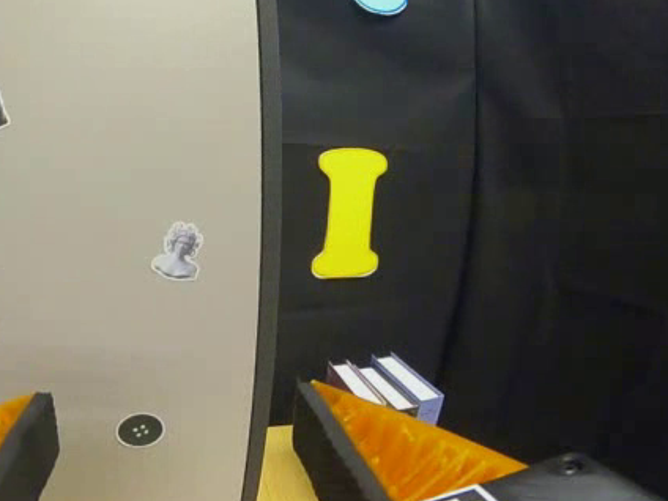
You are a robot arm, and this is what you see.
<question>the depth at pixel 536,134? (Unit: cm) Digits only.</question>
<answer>96.3</answer>
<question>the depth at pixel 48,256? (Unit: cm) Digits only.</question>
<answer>27.8</answer>
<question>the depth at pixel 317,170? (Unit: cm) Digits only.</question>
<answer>107.7</answer>
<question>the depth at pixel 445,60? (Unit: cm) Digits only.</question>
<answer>112.5</answer>
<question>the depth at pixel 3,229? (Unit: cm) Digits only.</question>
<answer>26.2</answer>
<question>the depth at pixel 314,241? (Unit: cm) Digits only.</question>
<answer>112.6</answer>
